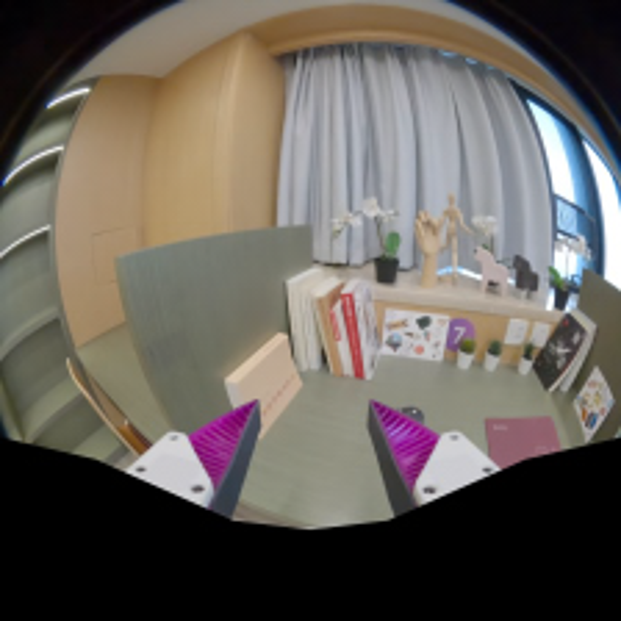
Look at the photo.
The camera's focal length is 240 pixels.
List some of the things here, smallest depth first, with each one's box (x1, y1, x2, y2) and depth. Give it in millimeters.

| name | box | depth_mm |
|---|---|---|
| book | [225, 333, 302, 438] | 526 |
| book | [341, 280, 380, 380] | 585 |
| small potted plant | [485, 341, 502, 371] | 593 |
| book | [310, 277, 344, 377] | 623 |
| book | [330, 299, 355, 377] | 630 |
| small potted plant | [457, 338, 477, 369] | 630 |
| white horse figurine | [474, 247, 507, 297] | 640 |
| white orchid plant | [471, 216, 496, 255] | 653 |
| book | [286, 269, 324, 371] | 660 |
| wooden mannequin figure | [416, 211, 446, 288] | 669 |
| wooden mannequin figure | [441, 194, 474, 286] | 708 |
| sticker sheet | [380, 308, 449, 360] | 730 |
| white orchid plant | [333, 197, 402, 258] | 765 |

